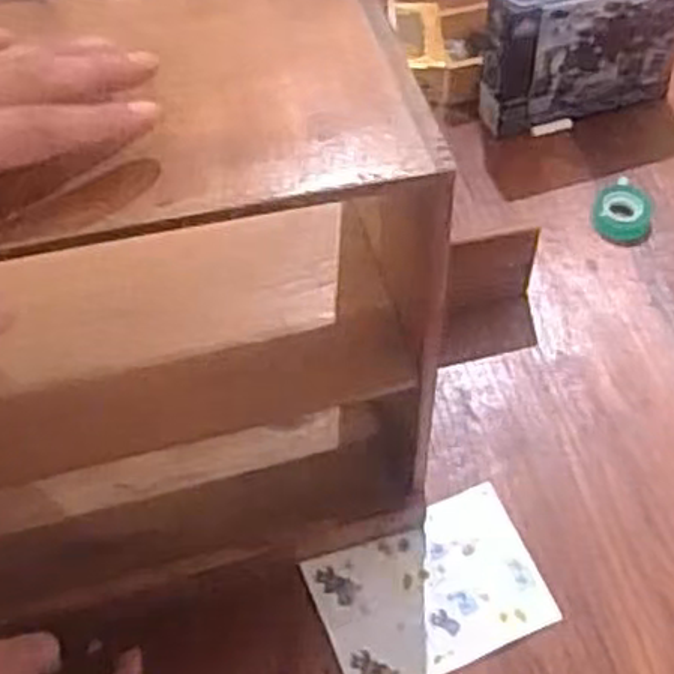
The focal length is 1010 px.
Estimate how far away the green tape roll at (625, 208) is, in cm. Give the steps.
Edge pixels: (622, 177), (623, 246)
True size ≈ 6.1 cm
Size in the image = √((623 - 622)² + (246 - 177)²) = 69 px
Depth = focal length · true size / size in the image = 1010 · 6.1 / 69 = 89.3 cm
